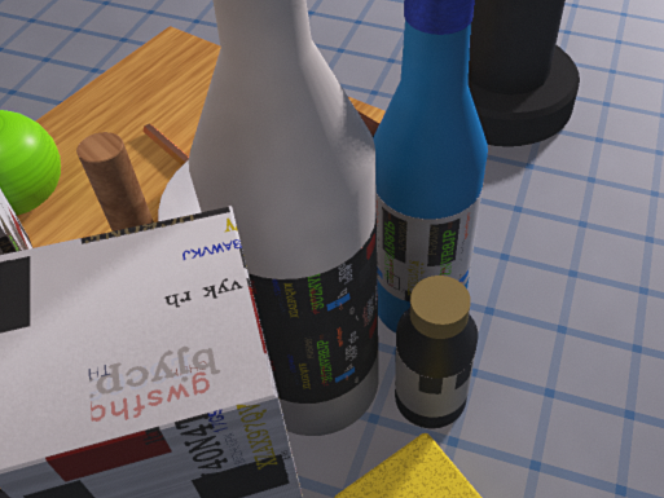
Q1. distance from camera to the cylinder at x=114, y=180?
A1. 461 millimeters.

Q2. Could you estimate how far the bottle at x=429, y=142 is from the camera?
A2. 335 millimeters.

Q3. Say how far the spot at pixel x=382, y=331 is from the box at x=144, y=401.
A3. 273 millimeters.

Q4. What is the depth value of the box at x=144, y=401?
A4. 198 millimeters.

